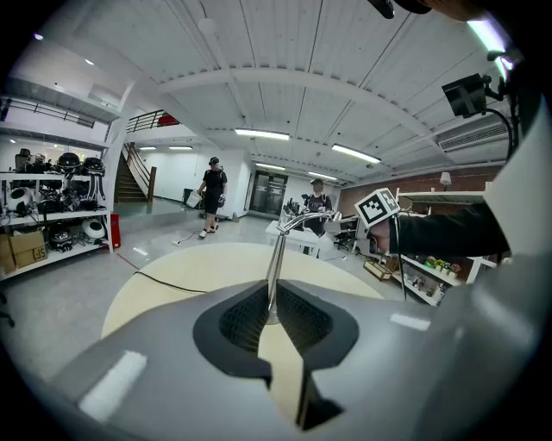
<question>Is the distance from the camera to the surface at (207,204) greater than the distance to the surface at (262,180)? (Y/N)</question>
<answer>N</answer>
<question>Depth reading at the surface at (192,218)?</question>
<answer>approx. 392cm</answer>
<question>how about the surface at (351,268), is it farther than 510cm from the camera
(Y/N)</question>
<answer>N</answer>
